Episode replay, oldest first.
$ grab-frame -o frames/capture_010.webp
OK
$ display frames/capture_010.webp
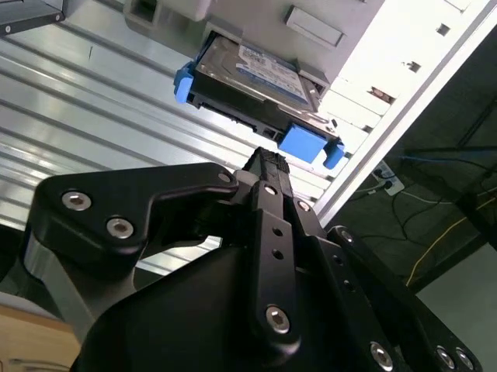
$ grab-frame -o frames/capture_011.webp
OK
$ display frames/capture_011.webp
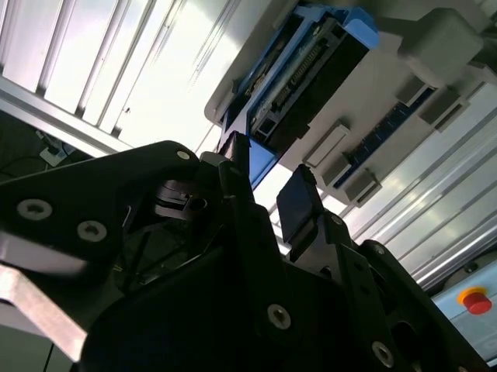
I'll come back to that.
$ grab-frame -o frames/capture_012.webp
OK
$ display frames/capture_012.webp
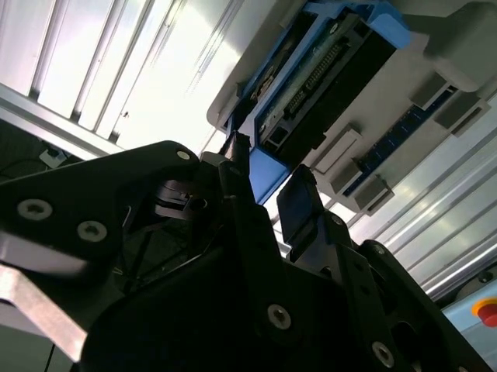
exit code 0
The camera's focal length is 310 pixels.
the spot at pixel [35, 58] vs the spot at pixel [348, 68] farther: spot at pixel [35, 58]
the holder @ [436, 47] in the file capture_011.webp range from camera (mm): 148
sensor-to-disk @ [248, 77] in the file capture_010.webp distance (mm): 207
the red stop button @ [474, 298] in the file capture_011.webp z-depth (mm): 395
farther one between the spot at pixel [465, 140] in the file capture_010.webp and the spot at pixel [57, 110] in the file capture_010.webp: spot at pixel [465, 140] in the file capture_010.webp
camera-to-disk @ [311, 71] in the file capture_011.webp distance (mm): 147
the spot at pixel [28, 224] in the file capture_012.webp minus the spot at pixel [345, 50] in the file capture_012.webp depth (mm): -62
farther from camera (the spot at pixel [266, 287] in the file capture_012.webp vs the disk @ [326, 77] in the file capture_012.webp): disk @ [326, 77] in the file capture_012.webp
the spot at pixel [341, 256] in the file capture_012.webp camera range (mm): 97
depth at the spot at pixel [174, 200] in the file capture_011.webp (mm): 108
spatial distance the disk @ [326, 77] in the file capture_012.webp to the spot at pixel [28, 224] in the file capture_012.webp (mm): 117
